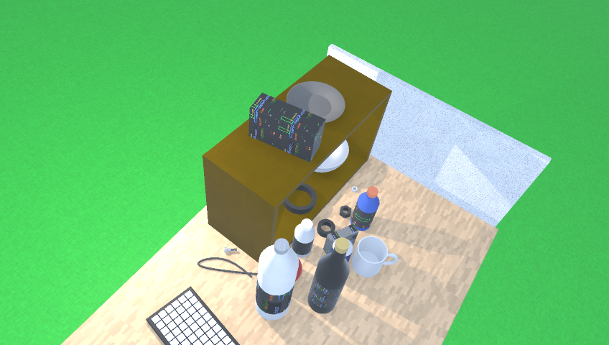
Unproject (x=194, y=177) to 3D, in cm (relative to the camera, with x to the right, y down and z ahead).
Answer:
(-54.0, 2.6, 231.2)

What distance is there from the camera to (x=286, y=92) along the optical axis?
4.124 feet

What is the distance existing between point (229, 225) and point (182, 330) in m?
0.282

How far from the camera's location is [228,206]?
46.36 inches

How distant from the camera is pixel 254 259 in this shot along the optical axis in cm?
128.3

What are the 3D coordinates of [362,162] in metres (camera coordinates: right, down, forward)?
(0.187, -0.034, 1.524)

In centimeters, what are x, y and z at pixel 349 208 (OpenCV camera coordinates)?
(13.3, 10.8, 140.3)

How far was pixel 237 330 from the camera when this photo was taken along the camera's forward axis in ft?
3.813

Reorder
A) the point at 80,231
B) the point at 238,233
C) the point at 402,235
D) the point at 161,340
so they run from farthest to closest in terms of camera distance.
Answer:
the point at 80,231, the point at 402,235, the point at 238,233, the point at 161,340

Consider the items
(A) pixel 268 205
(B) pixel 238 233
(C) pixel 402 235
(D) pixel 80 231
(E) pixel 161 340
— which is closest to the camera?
(A) pixel 268 205

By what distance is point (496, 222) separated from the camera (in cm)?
161.6

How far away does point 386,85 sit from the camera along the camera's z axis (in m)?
1.518

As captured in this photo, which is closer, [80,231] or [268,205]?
[268,205]

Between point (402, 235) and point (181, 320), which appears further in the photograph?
point (402, 235)

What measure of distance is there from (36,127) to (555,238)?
8.721 ft

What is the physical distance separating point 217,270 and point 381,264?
0.436 m

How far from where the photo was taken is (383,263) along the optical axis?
1.298m

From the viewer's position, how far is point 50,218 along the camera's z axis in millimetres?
2087

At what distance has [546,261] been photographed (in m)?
2.255

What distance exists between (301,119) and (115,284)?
1.300 m

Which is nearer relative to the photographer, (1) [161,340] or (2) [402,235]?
(1) [161,340]

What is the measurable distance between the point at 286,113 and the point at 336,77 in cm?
30.4

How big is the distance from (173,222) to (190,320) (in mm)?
1059
